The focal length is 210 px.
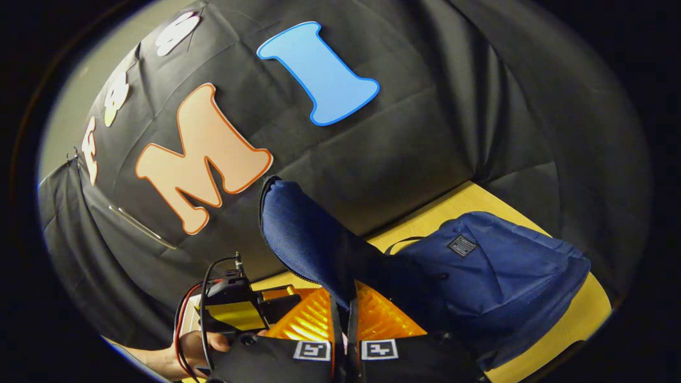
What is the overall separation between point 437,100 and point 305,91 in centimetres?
31.2

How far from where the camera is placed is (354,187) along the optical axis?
512 millimetres

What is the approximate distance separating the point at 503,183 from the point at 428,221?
292mm

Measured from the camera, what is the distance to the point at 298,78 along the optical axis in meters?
0.399

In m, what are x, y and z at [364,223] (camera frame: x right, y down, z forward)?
(0.067, 0.100, 0.565)

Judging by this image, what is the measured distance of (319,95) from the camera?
16.33 inches

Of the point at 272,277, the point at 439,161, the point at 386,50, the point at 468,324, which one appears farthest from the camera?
the point at 272,277

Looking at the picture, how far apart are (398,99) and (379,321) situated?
1.539 ft

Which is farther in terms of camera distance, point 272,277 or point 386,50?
point 272,277

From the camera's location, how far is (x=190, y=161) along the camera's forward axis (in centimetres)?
46.0

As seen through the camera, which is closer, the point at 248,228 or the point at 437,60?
the point at 437,60

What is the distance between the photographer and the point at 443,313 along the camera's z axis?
206mm

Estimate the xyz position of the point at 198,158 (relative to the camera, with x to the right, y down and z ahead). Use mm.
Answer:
(-387, -106, 459)

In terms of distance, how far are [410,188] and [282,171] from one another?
1.095ft

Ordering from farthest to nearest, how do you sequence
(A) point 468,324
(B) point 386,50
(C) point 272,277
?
(C) point 272,277, (B) point 386,50, (A) point 468,324

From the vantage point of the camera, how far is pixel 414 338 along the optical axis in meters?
0.062

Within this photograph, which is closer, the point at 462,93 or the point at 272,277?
the point at 462,93

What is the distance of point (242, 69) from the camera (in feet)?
1.273

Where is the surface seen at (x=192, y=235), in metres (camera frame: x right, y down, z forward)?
(-0.503, 0.162, 0.551)

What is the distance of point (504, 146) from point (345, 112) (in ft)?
1.522

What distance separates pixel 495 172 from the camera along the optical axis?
19.50 inches

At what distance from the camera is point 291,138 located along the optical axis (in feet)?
1.494

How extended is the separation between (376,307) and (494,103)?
1.928 ft
